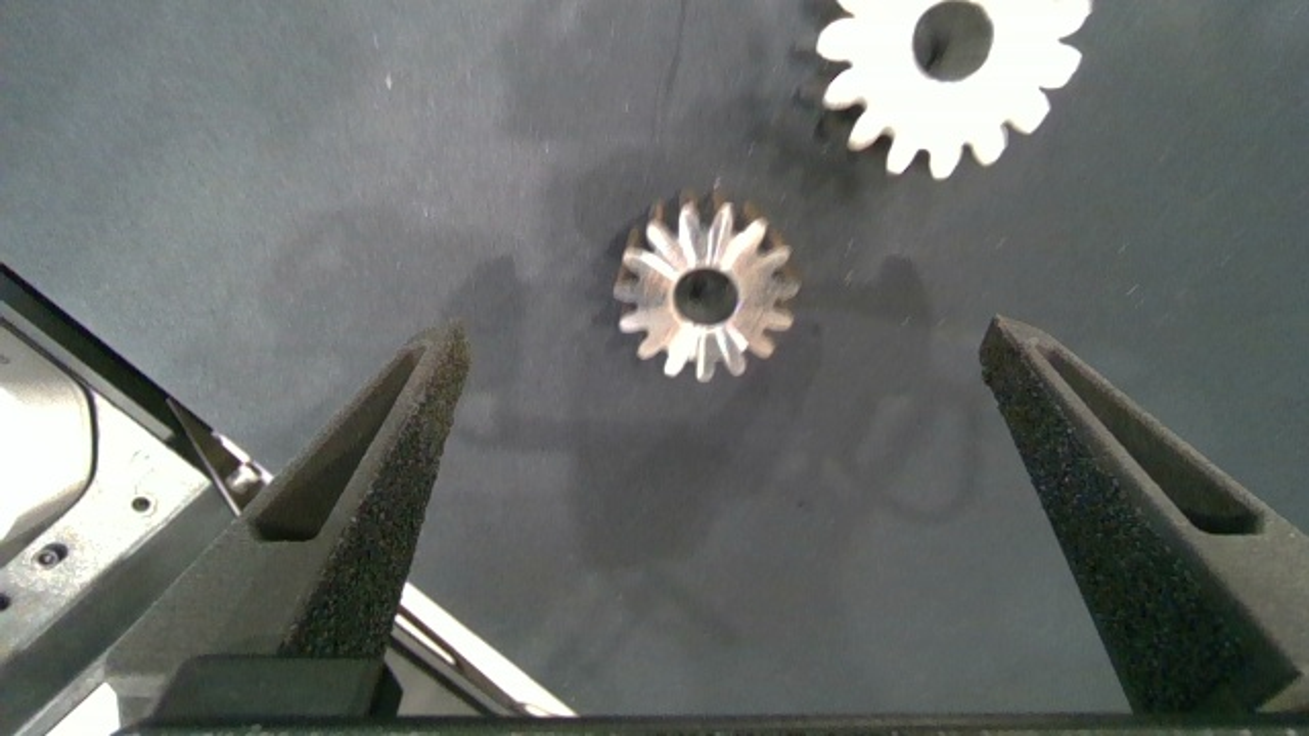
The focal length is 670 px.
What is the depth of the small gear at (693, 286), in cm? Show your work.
Real size ≈ 3.9 cm
Edges: (621, 273), (784, 304)
Apparent size = √((784 − 621)² + (304 − 273)²) = 166 px
Depth = focal length × real size ÷ apparent size = 670 × 3.9 ÷ 166 = 15.7 cm
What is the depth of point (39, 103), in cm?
16.0
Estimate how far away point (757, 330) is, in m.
0.156
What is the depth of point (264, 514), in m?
0.079
